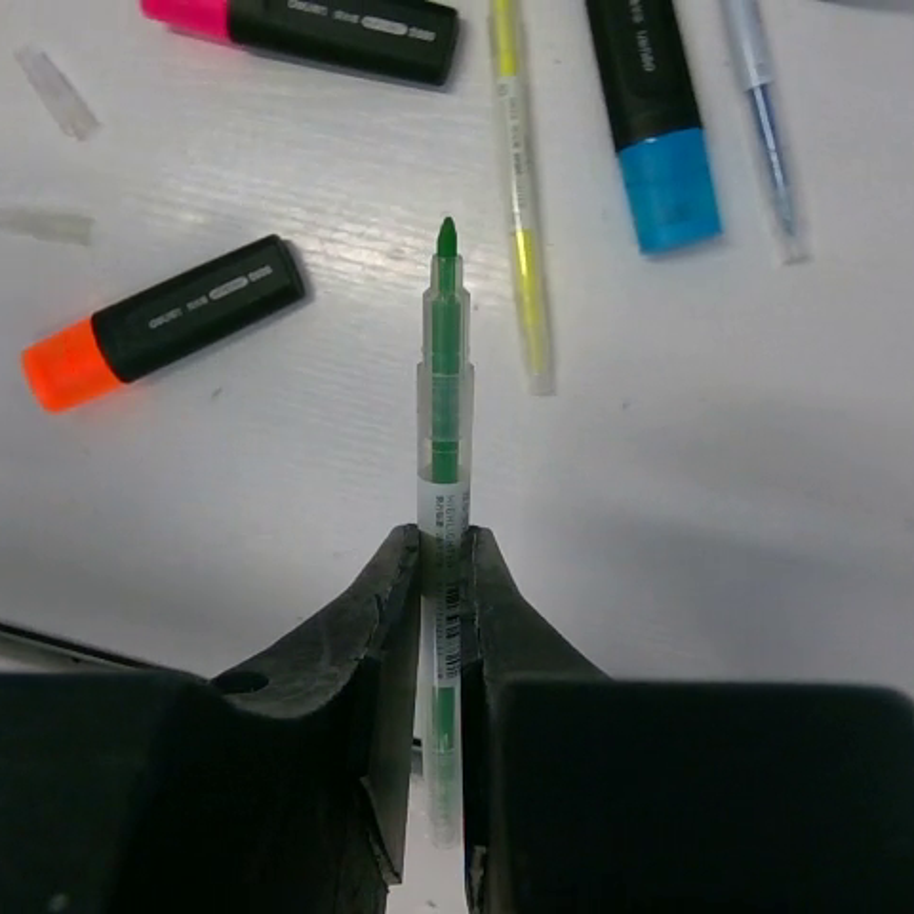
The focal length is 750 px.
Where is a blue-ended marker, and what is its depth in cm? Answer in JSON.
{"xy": [638, 46], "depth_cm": 22.1}
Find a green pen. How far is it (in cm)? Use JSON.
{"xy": [444, 372], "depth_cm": 12.9}
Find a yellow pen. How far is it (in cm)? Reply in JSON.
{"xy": [520, 113], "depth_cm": 23.8}
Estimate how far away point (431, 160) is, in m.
0.249
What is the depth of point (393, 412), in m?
0.261
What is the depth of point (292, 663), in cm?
8.1
